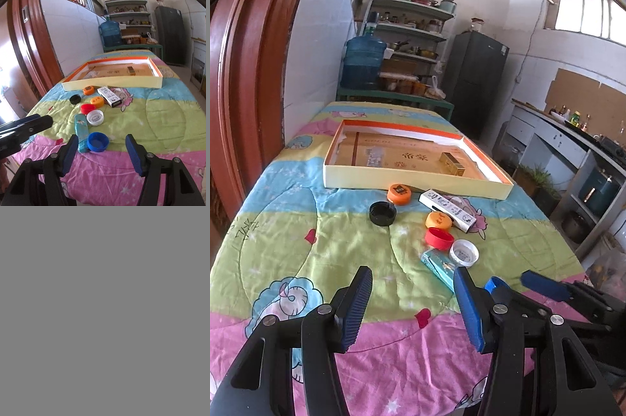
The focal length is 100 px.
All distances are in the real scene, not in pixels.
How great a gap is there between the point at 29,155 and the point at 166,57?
8.257 feet

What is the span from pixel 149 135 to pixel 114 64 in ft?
1.230

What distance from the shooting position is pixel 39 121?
106mm

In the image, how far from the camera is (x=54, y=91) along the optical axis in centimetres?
34.4

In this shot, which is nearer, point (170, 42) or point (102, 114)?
point (102, 114)

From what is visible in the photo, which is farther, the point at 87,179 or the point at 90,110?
the point at 90,110

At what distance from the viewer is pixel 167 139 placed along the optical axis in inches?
4.62

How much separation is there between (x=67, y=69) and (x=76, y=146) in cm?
48.3

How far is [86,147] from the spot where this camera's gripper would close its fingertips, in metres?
0.029

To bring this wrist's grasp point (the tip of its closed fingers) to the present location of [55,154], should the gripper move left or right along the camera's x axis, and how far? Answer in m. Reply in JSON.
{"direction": "left", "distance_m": 0.043}

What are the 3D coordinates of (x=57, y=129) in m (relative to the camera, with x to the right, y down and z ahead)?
(-0.095, 0.054, 0.183)

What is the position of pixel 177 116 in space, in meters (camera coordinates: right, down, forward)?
(0.140, 0.022, 0.144)

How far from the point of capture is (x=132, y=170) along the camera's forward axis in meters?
0.096

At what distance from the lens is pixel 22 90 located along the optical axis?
19.80 inches

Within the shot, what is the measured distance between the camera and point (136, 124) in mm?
155

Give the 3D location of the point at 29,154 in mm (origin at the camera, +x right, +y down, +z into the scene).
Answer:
(-152, 103, 135)

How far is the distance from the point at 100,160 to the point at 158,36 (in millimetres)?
2643

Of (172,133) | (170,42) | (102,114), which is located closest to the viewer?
(172,133)

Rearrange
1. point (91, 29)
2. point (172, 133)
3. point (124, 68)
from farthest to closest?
point (91, 29) → point (124, 68) → point (172, 133)

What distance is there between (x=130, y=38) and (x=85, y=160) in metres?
1.426

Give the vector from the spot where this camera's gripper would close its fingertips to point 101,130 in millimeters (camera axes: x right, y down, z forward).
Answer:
(-3, -1, 36)

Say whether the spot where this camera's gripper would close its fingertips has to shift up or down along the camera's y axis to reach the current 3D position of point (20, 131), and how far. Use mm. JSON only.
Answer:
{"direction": "up", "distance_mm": 18}

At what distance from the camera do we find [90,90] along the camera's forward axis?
0.257m

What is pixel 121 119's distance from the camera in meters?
0.172

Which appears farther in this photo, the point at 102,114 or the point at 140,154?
the point at 102,114

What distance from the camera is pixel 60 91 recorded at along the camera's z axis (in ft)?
1.063

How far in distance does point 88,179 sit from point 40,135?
15.1cm
